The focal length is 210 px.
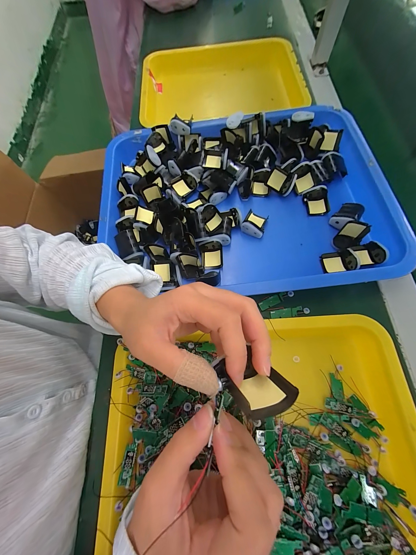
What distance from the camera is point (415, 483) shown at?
190 millimetres

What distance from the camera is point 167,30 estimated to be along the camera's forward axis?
0.693 meters

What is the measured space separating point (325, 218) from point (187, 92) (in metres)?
0.478

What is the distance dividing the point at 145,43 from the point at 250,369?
103.1cm

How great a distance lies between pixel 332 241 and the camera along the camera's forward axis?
1.050 ft

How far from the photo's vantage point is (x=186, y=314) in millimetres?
132

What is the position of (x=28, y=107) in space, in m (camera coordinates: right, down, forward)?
(-1.579, -1.477, 1.932)

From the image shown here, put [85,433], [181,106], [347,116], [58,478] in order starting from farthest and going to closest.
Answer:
[181,106] → [347,116] → [85,433] → [58,478]

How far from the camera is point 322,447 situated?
0.214 metres

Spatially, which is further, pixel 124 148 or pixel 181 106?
pixel 181 106

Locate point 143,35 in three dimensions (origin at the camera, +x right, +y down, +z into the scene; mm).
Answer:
(-204, -762, 714)

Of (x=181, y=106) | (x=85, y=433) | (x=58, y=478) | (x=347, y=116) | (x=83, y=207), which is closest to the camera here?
(x=58, y=478)

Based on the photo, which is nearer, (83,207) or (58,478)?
(58,478)

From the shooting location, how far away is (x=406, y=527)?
17.9cm

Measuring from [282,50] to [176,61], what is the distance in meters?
0.239

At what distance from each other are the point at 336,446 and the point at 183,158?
490 mm

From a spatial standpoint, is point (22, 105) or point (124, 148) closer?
point (124, 148)

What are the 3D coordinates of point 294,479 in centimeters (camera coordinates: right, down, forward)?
(8.7, 20.3, 19.1)

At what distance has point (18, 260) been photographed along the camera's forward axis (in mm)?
227

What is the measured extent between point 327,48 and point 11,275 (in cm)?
72.4

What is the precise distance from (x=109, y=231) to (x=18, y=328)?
0.176m

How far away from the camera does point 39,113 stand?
187.8 centimetres

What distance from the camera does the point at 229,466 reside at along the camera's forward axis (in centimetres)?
9.4
